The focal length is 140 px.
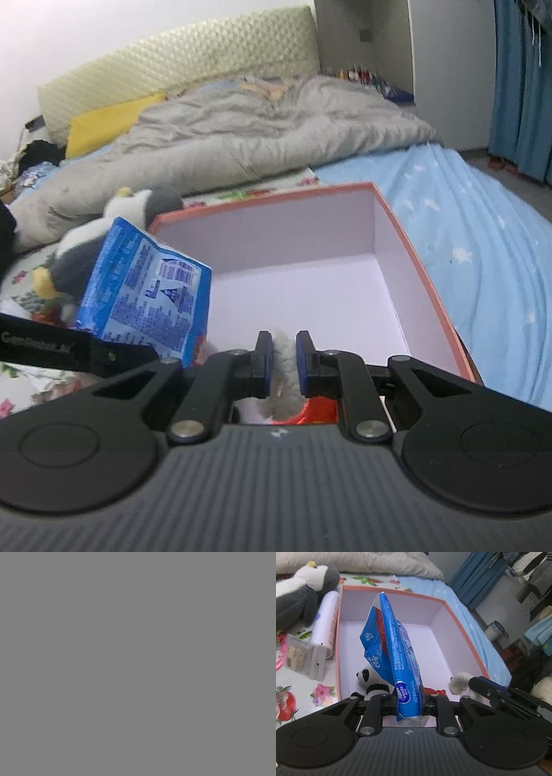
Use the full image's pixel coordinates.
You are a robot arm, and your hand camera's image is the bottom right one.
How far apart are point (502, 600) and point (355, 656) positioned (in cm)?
223.8

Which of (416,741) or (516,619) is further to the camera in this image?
(516,619)

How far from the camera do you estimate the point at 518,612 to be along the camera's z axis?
5.054ft

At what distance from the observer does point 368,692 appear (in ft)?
0.800

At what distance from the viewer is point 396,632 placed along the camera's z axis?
0.127 metres

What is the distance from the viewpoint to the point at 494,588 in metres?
1.728

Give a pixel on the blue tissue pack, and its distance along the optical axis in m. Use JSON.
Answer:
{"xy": [391, 648], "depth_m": 0.122}

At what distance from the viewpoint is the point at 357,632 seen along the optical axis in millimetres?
356

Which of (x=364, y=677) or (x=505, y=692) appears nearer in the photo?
(x=505, y=692)

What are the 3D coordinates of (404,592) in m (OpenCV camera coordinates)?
(-0.024, -0.189, 0.343)

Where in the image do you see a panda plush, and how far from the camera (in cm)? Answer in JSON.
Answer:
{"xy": [370, 681], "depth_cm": 25.4}

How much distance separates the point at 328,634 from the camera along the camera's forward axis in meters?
0.263

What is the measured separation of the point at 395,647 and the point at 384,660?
41mm

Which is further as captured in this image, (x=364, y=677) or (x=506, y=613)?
(x=506, y=613)

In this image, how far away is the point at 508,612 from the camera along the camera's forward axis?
1.671 meters

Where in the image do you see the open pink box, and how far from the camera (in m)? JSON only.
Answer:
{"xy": [445, 628], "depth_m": 0.422}

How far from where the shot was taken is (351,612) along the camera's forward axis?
33.4 centimetres

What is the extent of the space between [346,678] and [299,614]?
0.206m

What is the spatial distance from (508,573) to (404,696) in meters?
2.320

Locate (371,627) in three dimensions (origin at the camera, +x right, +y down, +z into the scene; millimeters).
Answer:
(-47, -41, 151)
